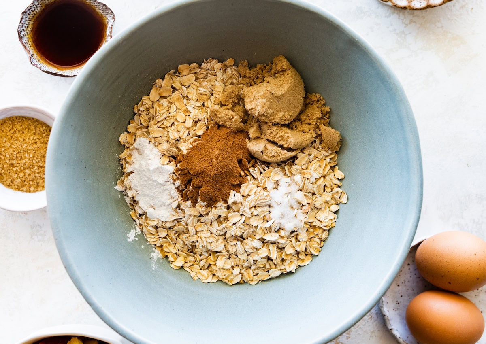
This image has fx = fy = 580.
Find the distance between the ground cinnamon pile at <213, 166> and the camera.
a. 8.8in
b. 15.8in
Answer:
b
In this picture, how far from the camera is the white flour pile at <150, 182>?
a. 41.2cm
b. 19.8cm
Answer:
a
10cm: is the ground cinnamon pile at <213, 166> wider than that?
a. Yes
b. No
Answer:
b
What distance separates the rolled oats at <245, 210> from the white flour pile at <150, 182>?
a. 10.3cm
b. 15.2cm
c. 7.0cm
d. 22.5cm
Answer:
c
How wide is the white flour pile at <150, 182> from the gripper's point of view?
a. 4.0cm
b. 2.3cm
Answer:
a
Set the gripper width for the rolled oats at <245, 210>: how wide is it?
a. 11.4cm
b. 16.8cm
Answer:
b
